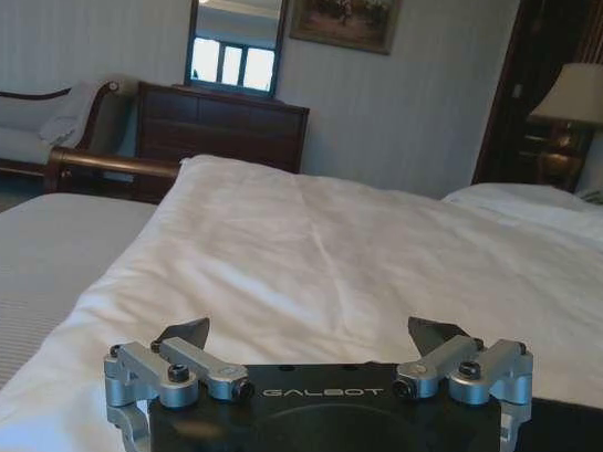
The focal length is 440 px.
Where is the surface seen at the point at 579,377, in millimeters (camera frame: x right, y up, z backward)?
(299, -163, -477)

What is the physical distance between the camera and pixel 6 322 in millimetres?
668

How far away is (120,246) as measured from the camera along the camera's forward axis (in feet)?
3.44

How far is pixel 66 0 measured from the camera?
3.07 meters

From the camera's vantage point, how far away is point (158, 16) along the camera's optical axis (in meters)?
3.16

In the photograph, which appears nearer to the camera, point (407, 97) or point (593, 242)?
point (593, 242)

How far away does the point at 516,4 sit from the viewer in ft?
11.39

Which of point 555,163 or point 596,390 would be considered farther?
point 555,163

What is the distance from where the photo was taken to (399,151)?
3.65 meters

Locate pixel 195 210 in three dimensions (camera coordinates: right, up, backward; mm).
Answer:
(-214, 31, -874)

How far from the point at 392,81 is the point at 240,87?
120.2 centimetres

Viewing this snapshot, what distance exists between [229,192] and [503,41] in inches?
132.38

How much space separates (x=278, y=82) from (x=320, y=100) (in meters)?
0.36

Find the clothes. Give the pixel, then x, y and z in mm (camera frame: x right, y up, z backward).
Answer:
(578, 442), at (217, -170, -347)

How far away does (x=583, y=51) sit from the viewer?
266.8cm

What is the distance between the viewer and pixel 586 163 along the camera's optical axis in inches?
101.45

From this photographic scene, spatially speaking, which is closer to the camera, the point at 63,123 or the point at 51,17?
the point at 63,123

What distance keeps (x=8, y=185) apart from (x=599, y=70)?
12.337ft
